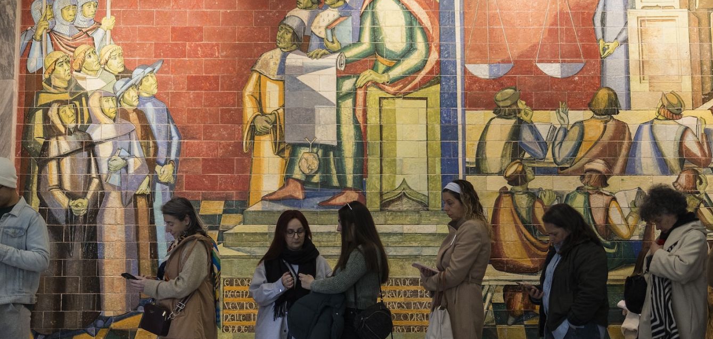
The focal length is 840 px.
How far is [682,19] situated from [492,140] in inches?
84.1

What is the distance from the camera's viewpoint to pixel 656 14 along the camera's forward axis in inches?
310

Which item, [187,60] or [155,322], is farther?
[187,60]

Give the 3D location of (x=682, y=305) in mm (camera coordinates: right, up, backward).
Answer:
(1938, -811, -4973)

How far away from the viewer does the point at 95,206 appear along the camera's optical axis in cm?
768

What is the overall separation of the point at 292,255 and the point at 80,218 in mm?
3068

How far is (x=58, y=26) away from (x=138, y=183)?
5.41 feet

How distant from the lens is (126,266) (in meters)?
7.61

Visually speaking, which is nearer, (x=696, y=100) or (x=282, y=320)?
(x=282, y=320)

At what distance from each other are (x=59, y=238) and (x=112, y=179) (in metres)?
0.70

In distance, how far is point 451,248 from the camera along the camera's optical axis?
521 cm

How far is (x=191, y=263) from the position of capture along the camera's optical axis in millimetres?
5263

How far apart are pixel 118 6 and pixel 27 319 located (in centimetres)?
352

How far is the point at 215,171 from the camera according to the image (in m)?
7.73

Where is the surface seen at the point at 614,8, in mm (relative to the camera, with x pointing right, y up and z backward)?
(2422, 1508, -7890)

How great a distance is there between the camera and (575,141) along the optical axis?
25.3ft

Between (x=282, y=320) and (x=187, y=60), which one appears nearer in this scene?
(x=282, y=320)

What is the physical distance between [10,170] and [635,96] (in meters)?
5.36

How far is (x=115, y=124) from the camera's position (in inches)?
306

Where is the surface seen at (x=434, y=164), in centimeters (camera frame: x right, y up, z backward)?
(71, 4, -771)

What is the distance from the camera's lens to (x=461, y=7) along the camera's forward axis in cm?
790
